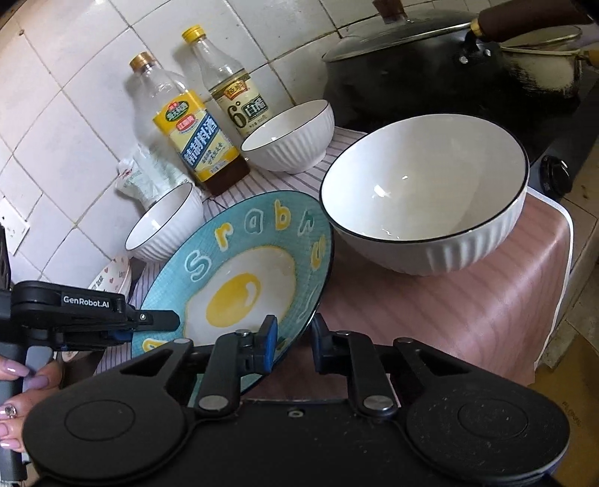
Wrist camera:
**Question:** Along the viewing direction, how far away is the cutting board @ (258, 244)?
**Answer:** no cutting board in this image

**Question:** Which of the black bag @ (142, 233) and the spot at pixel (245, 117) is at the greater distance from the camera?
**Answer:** not visible

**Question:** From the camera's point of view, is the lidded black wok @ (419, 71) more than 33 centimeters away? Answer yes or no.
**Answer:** no

